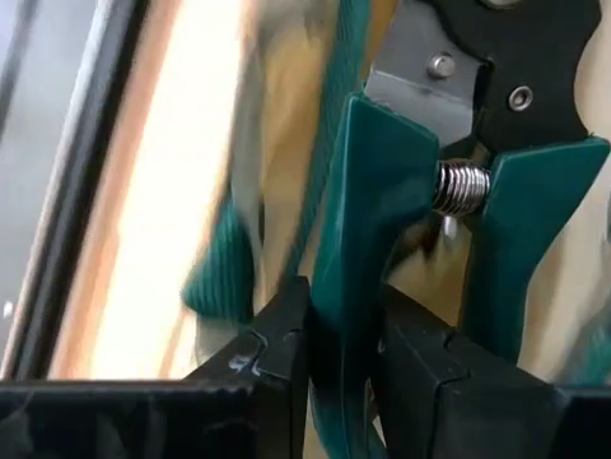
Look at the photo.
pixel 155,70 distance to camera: 30.1 cm
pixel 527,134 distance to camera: 9.3 cm
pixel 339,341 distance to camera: 8.9 cm
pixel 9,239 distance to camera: 161.7 cm
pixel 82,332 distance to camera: 30.3 cm
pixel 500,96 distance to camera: 9.0 cm
